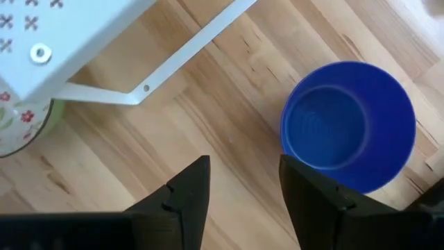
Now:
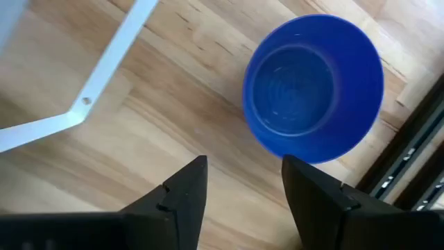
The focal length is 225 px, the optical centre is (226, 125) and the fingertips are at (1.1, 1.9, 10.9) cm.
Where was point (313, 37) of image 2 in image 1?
[353, 83]
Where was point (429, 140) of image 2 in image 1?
out of view
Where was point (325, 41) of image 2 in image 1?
[364, 88]
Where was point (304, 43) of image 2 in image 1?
[343, 86]
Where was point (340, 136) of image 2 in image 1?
[364, 177]
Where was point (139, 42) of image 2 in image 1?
[204, 53]
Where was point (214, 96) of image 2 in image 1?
[253, 112]
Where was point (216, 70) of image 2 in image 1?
[261, 91]
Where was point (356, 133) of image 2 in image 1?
[381, 177]
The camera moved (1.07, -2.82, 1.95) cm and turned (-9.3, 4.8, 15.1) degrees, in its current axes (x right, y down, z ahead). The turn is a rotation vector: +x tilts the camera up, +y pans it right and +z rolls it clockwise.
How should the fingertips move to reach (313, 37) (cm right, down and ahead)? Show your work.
Match in image 1: (353, 83)
Lens distortion: small
Without the rotation = (353, 83) rotated by (9.3, -4.8, -15.1) degrees = (316, 16)
Disparity in y = 16 − 37 = -21 px
Pixels from centre = 16 − 125 = -109 px
Depth = (focal length × move down − pixels from centre × move ahead) / disparity = (225 × (-2.82) − (-109) × 1.95) / (-21) = (-634.5 − (-212.55)) / (-21) = -421.95 / (-21) = 20.1 cm
Right of the camera = (x − centre x) × depth / focal length = (313 − 226) × 20.1 / 225 = 7.8 cm
Down from the camera = (y − centre y) × depth / focal length = (37 − 125) × 20.1 / 225 = -7.9 cm
From the fingertips = (right, down, depth) − fingertips = (7.8, -7.9, 20.1) − (1.1, 1.9, 10.9) = (6.7, -9.8, 9.2) cm
Would the fingertips close on that exact spot? no
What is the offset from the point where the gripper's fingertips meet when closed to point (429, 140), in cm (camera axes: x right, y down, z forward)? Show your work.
Match in image 1: out of view, so can't triangulate
Depth ≈ 23.9 cm
Right of the camera ≈ 21.8 cm
Down from the camera ≈ 1.6 cm
From the fingertips = (right, down, depth) − fingertips = (21.8, 1.6, 23.9) − (1.1, 1.9, 10.9) = (20.7, -0.3, 13.0) cm
Would the fingertips close on that exact spot? no
